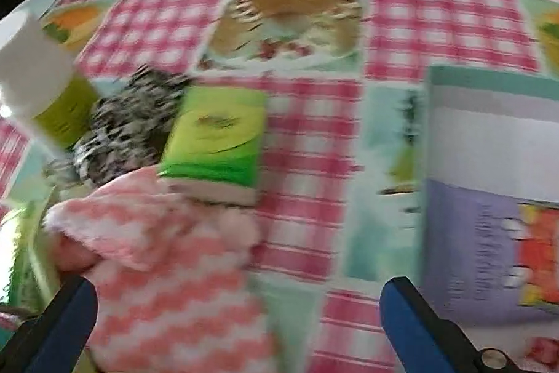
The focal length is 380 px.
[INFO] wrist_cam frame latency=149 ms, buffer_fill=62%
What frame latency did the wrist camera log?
The logged frame latency was 149 ms.

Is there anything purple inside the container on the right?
Yes, there is a purple item inside it.

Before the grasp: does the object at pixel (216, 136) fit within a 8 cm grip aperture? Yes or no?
yes

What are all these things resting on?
A patterned, checked tablecloth

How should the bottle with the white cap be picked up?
Grip it gently around its sides and keep it upright in case it isn't fully closed.

